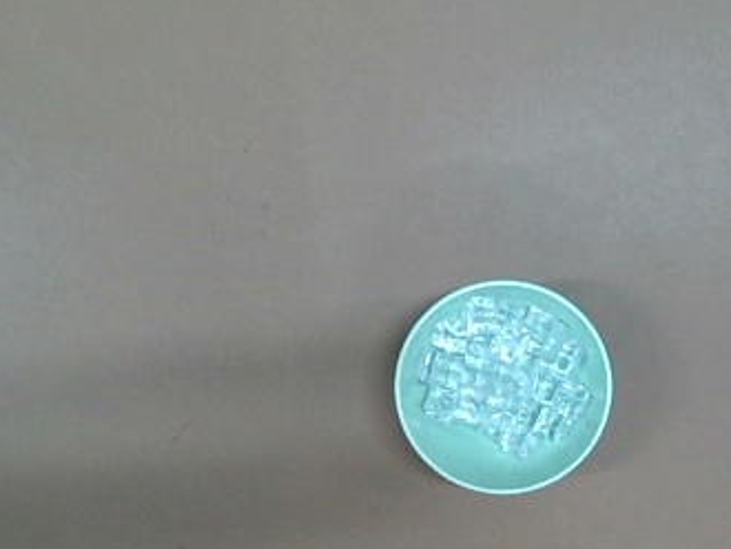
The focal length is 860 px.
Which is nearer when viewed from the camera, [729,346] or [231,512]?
[729,346]

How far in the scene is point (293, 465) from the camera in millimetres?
598

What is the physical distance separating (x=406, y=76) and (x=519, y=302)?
16.4 centimetres

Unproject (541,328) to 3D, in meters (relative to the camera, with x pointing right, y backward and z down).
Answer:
(0.113, -0.543, 0.035)

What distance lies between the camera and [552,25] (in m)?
0.559

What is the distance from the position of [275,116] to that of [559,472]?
295 mm

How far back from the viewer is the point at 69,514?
0.624 metres

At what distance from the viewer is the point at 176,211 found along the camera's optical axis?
0.602m

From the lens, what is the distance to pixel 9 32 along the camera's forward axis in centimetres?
61.2

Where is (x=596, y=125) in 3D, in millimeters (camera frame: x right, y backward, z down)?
(151, -557, -97)

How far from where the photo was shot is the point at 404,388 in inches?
21.23

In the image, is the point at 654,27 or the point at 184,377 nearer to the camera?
the point at 654,27

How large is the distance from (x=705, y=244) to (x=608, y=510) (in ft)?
0.636

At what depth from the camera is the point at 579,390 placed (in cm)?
53.5

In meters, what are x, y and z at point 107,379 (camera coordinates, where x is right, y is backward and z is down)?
(-0.174, -0.615, 0.074)

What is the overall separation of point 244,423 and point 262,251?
0.391 ft

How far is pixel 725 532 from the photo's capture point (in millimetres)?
554

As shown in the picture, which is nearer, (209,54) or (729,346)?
(729,346)

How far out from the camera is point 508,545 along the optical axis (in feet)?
1.896

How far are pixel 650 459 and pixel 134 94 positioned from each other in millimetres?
421

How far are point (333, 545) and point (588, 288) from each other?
252 millimetres
